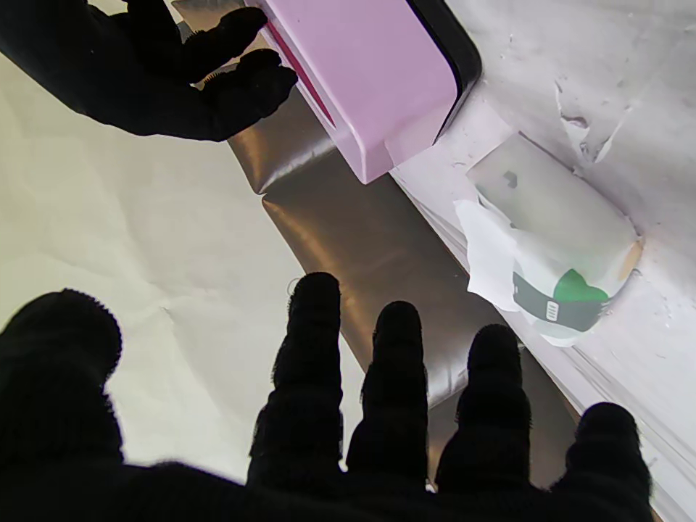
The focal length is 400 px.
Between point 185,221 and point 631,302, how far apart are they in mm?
570

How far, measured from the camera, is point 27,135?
0.70 meters

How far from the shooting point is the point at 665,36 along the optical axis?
113 millimetres

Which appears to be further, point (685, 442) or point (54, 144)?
point (54, 144)

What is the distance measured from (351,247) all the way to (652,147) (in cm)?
43.5

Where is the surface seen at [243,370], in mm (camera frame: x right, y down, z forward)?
(-136, 144, 533)

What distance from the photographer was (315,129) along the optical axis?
0.63 m

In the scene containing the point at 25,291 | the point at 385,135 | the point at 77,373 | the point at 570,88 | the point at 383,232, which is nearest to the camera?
the point at 77,373

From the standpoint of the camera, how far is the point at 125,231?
0.62 meters

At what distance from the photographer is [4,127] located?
70.9 cm

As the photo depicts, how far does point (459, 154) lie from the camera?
311 millimetres

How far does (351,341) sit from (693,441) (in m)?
0.36

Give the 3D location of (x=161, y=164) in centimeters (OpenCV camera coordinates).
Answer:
(-28.9, -15.1, 64.4)

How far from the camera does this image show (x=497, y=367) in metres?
0.12

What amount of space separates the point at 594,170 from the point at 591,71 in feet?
0.16

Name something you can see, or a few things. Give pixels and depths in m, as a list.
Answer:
- green label [574, 288]: 0.179 m

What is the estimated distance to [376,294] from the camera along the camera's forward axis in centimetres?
53.6

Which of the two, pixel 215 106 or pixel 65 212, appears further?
pixel 65 212
